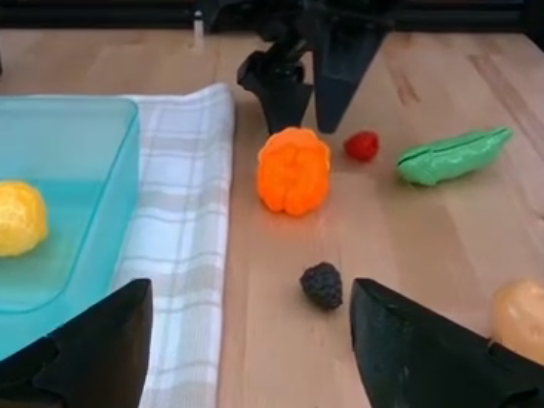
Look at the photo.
If the robot exchanged the positions of the bumpy yellow fruit at (0,212) and the blackberry, would the bumpy yellow fruit at (0,212) appear on the right or left of the blackberry? -> Right.
If I exchange the positions of the bumpy yellow fruit at (0,212) and the blackberry, which way does the bumpy yellow fruit at (0,212) travel in this photo, right or left? -> Right.
